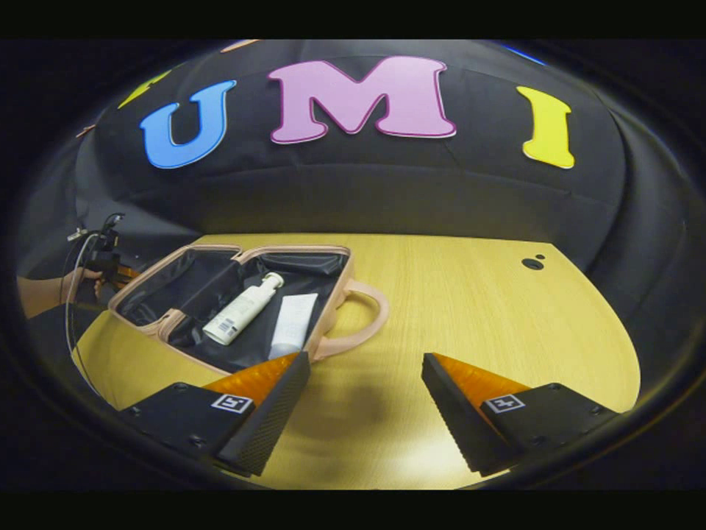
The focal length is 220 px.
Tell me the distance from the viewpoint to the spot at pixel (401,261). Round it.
0.44 m

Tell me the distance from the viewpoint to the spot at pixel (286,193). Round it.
0.48 m

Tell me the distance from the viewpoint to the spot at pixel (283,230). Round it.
0.58 m

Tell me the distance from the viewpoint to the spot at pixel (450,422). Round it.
0.07 m

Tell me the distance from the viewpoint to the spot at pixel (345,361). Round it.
0.24 m

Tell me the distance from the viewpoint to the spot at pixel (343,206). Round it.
0.50 m

